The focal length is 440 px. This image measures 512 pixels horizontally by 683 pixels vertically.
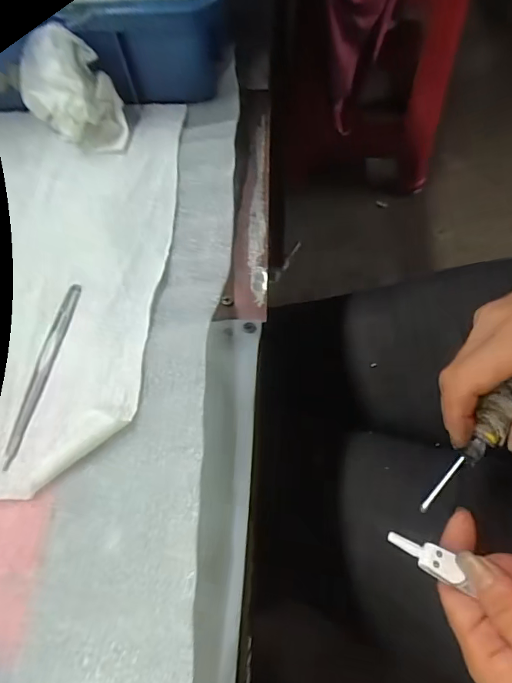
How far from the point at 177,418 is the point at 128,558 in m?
0.064

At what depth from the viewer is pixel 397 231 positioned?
1.199 metres

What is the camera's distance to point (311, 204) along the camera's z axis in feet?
3.639

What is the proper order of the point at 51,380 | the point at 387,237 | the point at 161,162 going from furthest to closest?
the point at 387,237 > the point at 161,162 > the point at 51,380

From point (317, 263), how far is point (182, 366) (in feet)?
3.408

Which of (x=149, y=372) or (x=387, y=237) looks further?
(x=387, y=237)

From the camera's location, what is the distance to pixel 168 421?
0.212 m

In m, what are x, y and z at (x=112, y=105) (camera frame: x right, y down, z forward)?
(-0.103, -0.169, 0.318)

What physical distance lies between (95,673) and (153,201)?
0.843ft

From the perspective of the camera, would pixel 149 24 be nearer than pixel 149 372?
No

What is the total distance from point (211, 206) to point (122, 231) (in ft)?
0.197

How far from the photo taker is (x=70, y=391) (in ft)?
0.784

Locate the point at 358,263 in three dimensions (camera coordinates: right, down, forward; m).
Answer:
(0.288, -0.219, 1.244)

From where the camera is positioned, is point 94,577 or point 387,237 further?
point 387,237

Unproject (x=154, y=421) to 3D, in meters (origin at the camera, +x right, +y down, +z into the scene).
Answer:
(-0.049, 0.039, 0.215)

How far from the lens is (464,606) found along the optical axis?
9.36 inches

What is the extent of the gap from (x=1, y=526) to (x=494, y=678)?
9.66 inches

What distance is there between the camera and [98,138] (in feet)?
1.047

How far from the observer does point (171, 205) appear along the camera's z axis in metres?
0.296

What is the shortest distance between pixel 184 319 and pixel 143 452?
74mm

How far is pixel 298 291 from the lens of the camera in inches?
50.03

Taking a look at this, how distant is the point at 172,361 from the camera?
226 mm

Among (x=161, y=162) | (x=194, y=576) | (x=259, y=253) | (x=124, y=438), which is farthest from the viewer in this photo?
(x=161, y=162)
